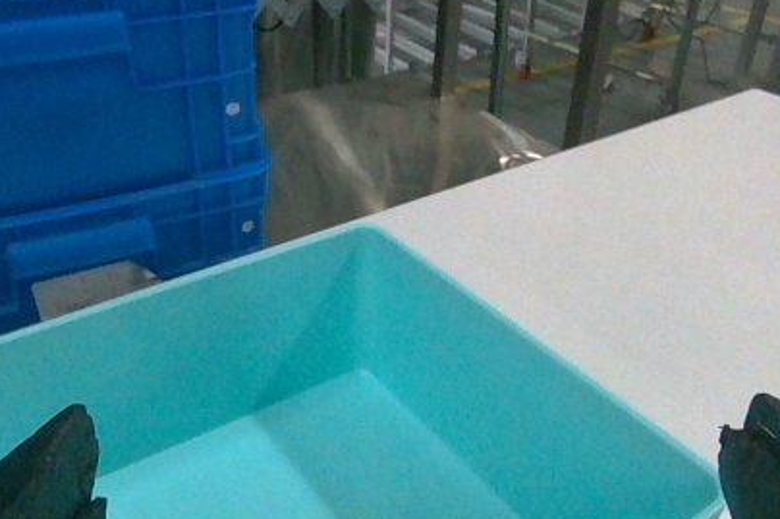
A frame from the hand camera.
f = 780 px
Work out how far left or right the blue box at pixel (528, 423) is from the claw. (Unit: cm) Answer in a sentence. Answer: Measured sideways from the fingers, the position of the blue box at pixel (528, 423) is 7.3 cm to the right.
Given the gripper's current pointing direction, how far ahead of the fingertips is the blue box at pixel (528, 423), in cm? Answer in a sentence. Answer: The fingertips would come level with the blue box at pixel (528, 423) after a forward move of 19.1 cm.
